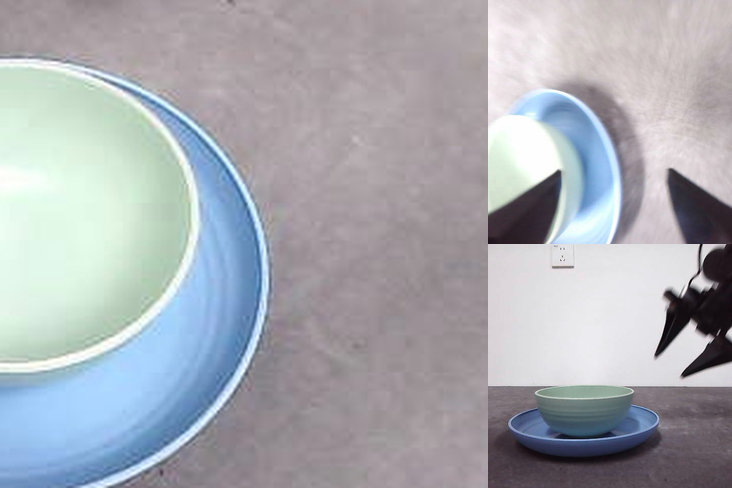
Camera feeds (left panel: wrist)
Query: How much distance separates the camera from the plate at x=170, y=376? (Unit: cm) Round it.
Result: 43 cm
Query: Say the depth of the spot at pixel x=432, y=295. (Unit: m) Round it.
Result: 0.48 m
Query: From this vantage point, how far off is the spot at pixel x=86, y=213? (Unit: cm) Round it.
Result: 46 cm
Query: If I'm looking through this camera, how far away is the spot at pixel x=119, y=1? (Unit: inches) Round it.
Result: 21 in
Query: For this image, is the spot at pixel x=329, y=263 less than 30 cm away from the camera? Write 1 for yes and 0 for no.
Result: 0
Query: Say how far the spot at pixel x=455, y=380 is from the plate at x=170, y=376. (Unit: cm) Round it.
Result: 12 cm
